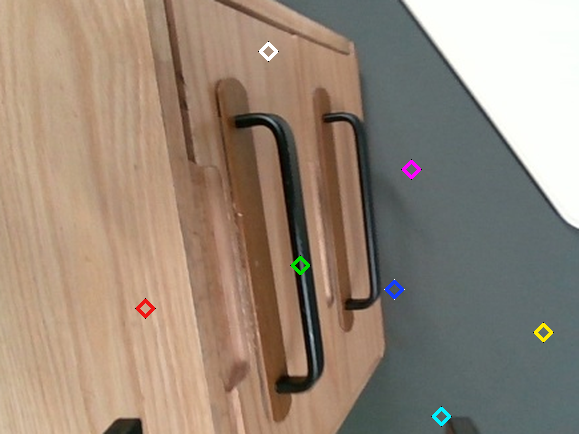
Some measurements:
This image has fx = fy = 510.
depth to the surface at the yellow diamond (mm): 500
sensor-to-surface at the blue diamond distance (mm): 562
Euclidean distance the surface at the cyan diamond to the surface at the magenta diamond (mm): 281
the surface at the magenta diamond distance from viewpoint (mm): 534
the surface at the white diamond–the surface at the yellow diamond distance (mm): 386
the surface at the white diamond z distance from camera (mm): 348
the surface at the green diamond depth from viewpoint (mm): 294
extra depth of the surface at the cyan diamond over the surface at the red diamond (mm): 293
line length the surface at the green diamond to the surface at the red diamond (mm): 87
